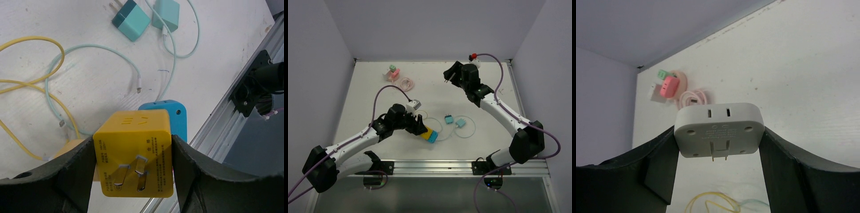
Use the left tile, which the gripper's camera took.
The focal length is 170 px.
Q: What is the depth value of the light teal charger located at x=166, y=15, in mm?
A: 277 mm
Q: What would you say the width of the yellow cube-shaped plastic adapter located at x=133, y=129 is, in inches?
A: 2.2 in
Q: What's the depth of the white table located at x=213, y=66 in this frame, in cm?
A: 36.7 cm
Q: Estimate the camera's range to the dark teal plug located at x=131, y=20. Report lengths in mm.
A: 246 mm
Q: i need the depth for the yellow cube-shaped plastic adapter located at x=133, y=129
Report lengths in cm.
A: 13.0 cm
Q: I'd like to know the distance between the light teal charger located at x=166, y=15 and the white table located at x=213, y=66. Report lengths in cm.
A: 15.5 cm
